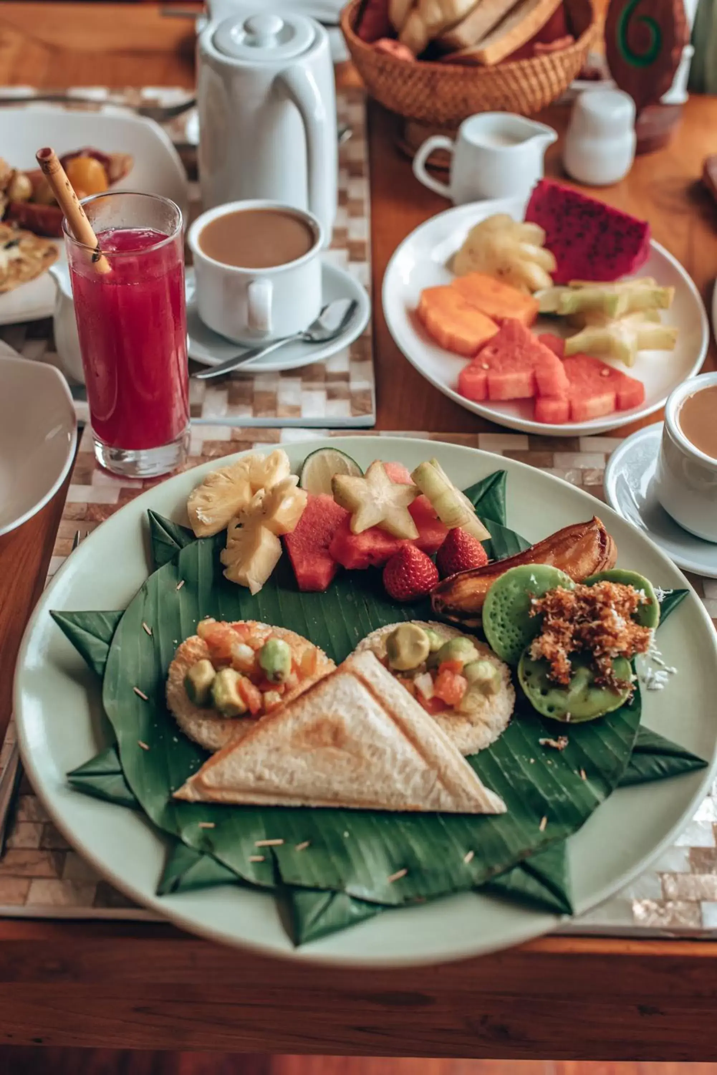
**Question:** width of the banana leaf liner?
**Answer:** 246 millimeters

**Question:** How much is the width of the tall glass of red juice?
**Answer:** 56 millimeters

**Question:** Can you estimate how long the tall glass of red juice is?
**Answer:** 150 millimeters

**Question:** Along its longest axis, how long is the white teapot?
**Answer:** 156 millimeters

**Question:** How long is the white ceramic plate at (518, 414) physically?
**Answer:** 206 millimeters

